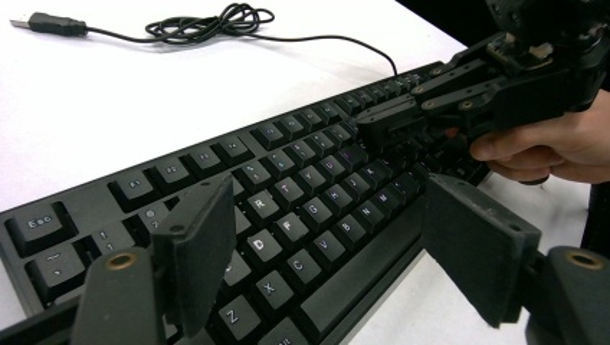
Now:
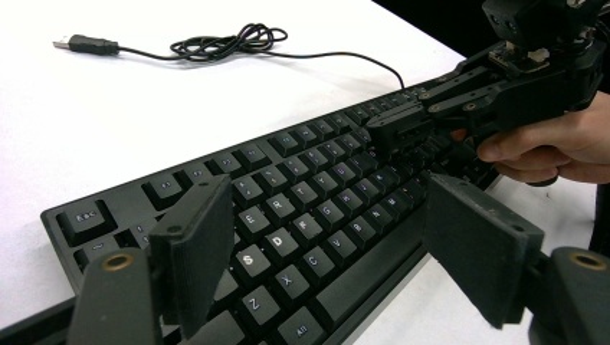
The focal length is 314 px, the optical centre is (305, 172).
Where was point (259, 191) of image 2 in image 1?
[240, 189]
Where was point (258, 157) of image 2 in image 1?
[239, 151]
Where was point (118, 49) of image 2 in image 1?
[86, 30]
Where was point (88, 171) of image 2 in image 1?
[49, 168]
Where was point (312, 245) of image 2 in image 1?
[298, 247]
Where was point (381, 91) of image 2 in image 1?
[373, 77]
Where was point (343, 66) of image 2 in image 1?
[333, 51]
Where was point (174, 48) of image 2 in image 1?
[150, 29]
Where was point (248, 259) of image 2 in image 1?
hidden
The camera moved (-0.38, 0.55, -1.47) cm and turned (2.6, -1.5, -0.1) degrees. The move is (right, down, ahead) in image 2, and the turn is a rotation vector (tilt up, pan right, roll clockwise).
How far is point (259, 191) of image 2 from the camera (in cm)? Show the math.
Same point in image 1: (240, 189)
Lens distortion: small
With the camera's turn undone = (240, 189) rotated by (-2.6, 1.5, 0.1) degrees = (248, 203)
Shift in y = 203 - 191 = 12 px
Pixels from centre = 203 - 172 = 31 px
Depth = (focal length * move down - pixels from centre * move ahead) / shift = (314 * 0.55 - 31 * (-1.47)) / 12 = (172.7 - (-45.57)) / 12 = 218.27 / 12 = 18.2 cm
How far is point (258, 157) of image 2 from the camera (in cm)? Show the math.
Same point in image 1: (239, 151)
Lens distortion: small
With the camera's turn undone = (239, 151) rotated by (-2.6, 1.5, 0.1) degrees = (248, 165)
Shift in x = 248 - 258 = -10 px
Pixels from centre = 248 - 305 = -57 px
Depth = (focal length * move right - pixels from centre * move ahead) / shift = (314 * (-0.38) - (-57) * (-1.47)) / (-10) = (-119.32 - 83.79) / (-10) = -203.11 / (-10) = 20.3 cm
